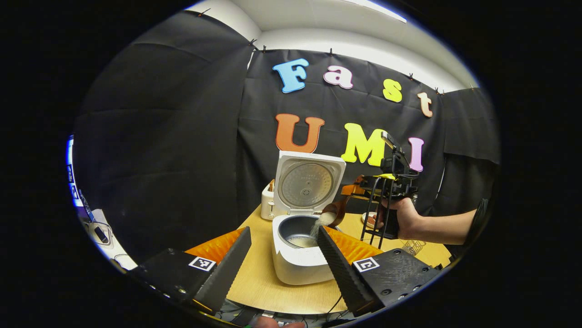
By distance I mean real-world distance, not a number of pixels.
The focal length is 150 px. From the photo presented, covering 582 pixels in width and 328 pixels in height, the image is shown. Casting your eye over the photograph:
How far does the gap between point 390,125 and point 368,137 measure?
0.21 metres

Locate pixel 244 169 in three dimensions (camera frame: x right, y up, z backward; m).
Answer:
(-0.295, -0.024, -0.909)

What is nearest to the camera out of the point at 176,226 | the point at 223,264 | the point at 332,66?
the point at 223,264

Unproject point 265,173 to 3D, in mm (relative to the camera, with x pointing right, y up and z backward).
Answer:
(-155, -53, -906)

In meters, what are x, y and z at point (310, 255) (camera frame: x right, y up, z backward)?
(0.045, -0.220, -0.260)

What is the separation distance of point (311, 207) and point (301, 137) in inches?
20.65

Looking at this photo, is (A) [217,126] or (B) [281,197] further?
(A) [217,126]

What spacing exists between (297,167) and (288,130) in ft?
1.70

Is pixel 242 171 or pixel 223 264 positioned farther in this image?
pixel 242 171

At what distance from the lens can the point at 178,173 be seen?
1.859ft

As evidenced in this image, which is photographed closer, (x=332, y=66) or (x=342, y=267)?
(x=342, y=267)

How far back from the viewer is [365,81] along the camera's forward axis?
0.76 meters

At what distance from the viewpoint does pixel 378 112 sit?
2.611ft

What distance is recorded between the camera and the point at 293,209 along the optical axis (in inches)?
19.80

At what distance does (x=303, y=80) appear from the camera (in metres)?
0.82

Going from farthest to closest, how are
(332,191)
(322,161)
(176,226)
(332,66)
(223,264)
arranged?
(332,66) > (176,226) > (332,191) > (322,161) > (223,264)

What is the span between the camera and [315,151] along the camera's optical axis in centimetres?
88.8

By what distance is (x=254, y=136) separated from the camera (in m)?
0.87

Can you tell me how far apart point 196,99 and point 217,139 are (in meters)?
0.29

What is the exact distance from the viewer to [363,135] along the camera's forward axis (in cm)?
84.3

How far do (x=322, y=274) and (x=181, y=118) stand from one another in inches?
33.57

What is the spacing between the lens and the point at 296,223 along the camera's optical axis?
0.51 m

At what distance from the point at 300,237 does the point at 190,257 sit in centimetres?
50.4
